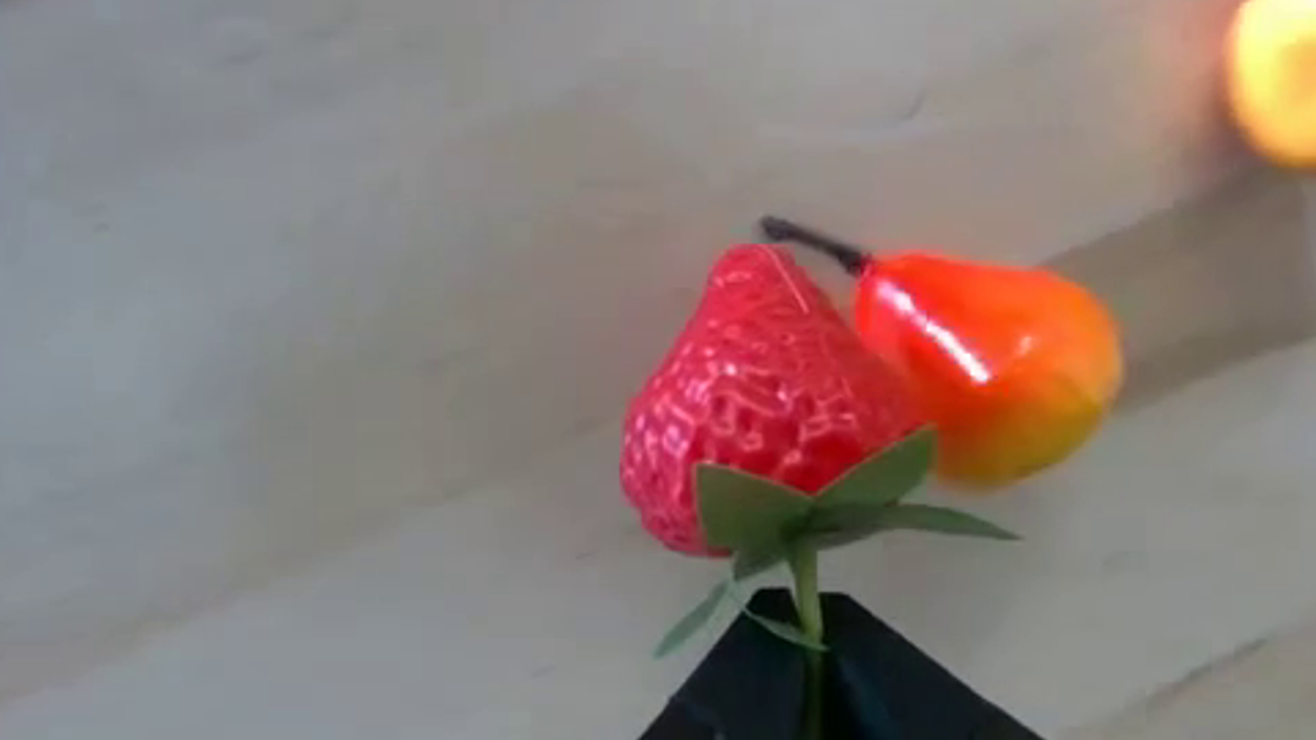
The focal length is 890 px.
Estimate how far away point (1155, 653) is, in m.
0.158
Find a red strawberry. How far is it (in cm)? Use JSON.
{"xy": [771, 401], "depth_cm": 9.0}
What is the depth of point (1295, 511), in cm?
15.4
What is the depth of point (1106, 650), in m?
0.155
